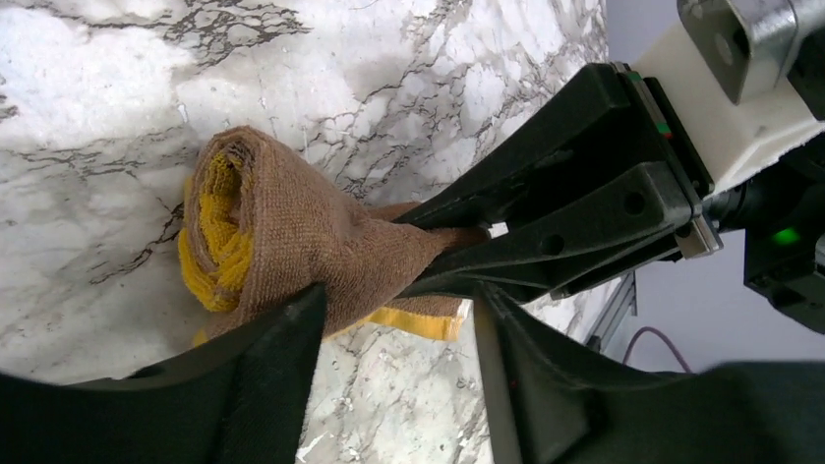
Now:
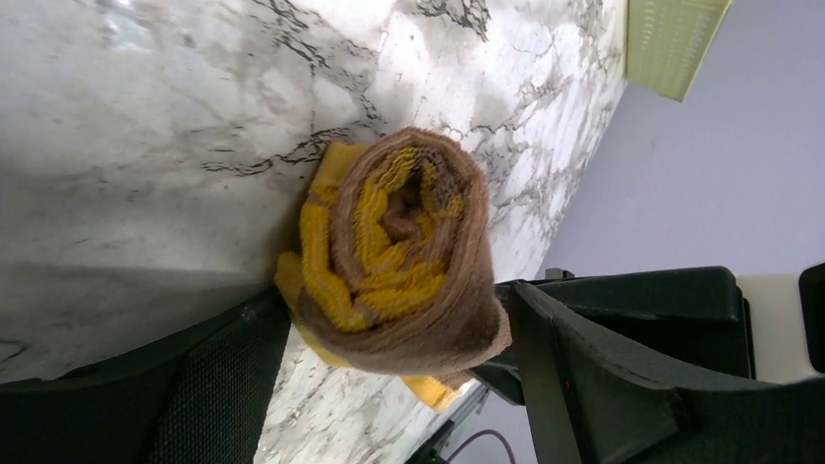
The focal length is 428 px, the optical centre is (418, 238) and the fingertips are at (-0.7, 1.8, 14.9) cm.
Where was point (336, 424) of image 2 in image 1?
[409, 392]
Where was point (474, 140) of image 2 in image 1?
[376, 107]
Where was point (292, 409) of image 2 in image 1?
[338, 399]
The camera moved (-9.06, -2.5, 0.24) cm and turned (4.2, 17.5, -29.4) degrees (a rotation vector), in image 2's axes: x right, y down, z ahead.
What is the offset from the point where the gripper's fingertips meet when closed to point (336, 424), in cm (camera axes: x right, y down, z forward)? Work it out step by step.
In image 1: (409, 392)
Lens distortion: small
Without the rotation = (409, 392) rotated by (-4.2, -17.5, 29.4) degrees = (182, 379)
Parallax in x = 182 − 336 = -154 px
Pixels from centre = 182 − 418 = -236 px
Depth = (focal length × move right − pixels from centre × move ahead) ÷ parallax = (428 × (-9.06) − (-236) × 0.24) ÷ (-154) = (-3877.68 − (-56.64)) ÷ (-154) = -3821.04 ÷ (-154) = 24.8 cm
Right of the camera = (x − centre x) × depth ÷ focal length = (336 − 418) × 24.8 ÷ 428 = -4.8 cm
Down from the camera = (y − centre y) × depth ÷ focal length = (424 − 238) × 24.8 ÷ 428 = 10.8 cm
Offset = (right, down, depth) − fingertips = (-4.8, 10.8, 24.8) − (-0.7, 1.8, 14.9) = (-4.1, 9.0, 9.9) cm
If I closed now, would that point be between the fingertips? no
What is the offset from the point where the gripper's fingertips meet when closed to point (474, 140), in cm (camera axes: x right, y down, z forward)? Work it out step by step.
In image 1: (376, 107)
Lens distortion: small
Without the rotation = (376, 107) rotated by (-4.2, -17.5, 29.4) degrees = (311, 96)
Parallax in x = 311 − 474 = -163 px
Pixels from centre = 311 − 418 = -107 px
Depth = (focal length × move right − pixels from centre × move ahead) ÷ parallax = (428 × (-9.06) − (-107) × 0.24) ÷ (-163) = (-3877.68 − (-25.68)) ÷ (-163) = -3852 ÷ (-163) = 23.6 cm
Right of the camera = (x − centre x) × depth ÷ focal length = (474 − 418) × 23.6 ÷ 428 = 3.1 cm
Down from the camera = (y − centre y) × depth ÷ focal length = (140 − 238) × 23.6 ÷ 428 = -5.4 cm
Offset = (right, down, depth) − fingertips = (3.1, -5.4, 23.6) − (-0.7, 1.8, 14.9) = (3.8, -7.2, 8.7) cm
If I closed now, would that point be between the fingertips? no
